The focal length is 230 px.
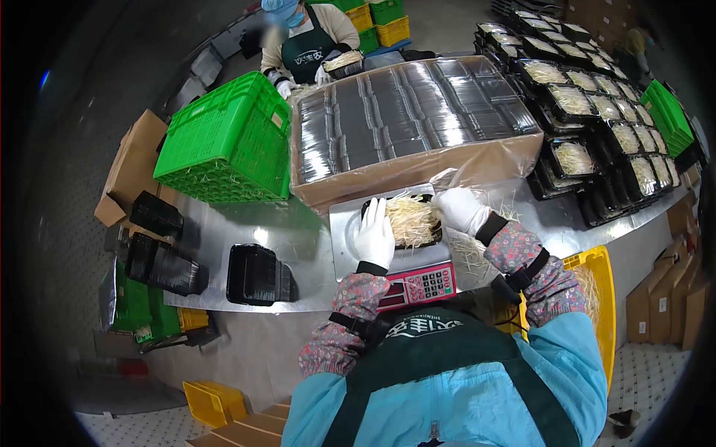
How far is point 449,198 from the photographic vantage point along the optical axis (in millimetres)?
401

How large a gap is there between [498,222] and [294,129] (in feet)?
2.101

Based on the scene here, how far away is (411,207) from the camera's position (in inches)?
19.32

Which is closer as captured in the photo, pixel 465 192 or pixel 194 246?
pixel 465 192

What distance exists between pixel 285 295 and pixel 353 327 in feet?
1.296

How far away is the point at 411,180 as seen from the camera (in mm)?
615

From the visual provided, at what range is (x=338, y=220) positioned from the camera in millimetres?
627

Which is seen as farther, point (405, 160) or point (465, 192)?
point (405, 160)

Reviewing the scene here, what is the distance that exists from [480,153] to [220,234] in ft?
3.382

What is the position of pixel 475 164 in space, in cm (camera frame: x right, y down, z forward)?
(29.7, -15.5, 56.6)

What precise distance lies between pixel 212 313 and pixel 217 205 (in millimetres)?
1217

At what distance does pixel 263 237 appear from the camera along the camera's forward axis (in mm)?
797

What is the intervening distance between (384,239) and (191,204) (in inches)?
46.74

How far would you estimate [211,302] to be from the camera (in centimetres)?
77.7

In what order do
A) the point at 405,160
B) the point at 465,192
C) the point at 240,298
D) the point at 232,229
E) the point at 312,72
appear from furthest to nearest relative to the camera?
the point at 312,72 → the point at 232,229 → the point at 240,298 → the point at 405,160 → the point at 465,192

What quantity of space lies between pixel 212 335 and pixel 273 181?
164.6 cm

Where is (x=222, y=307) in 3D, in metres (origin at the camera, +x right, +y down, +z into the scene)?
(-0.585, 0.350, 0.749)

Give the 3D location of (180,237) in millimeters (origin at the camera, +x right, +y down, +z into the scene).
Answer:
(-1003, 87, 932)

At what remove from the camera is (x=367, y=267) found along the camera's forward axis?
1.534 ft

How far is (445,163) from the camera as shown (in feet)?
1.861

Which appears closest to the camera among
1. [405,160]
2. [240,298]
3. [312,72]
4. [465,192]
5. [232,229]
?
[465,192]

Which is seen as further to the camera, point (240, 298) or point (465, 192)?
point (240, 298)

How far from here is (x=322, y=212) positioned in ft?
2.371
